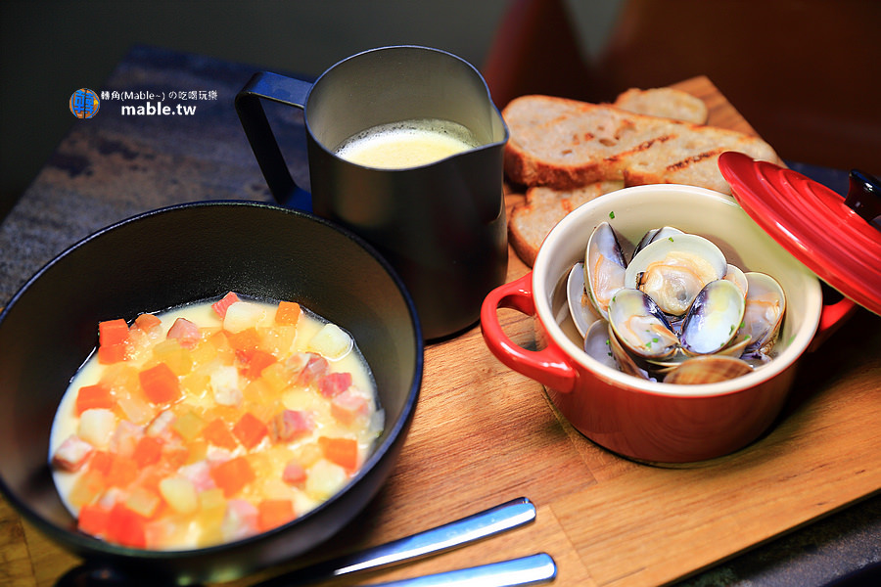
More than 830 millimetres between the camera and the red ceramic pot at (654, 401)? no
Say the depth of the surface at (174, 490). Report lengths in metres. About 0.411 metres from the camera.
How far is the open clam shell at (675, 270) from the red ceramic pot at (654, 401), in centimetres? The distance is about 6.8 centimetres.
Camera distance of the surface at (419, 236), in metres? That's 0.453 metres.
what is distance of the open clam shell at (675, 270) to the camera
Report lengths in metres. I'd say 0.463 metres.
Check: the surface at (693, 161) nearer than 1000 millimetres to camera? yes
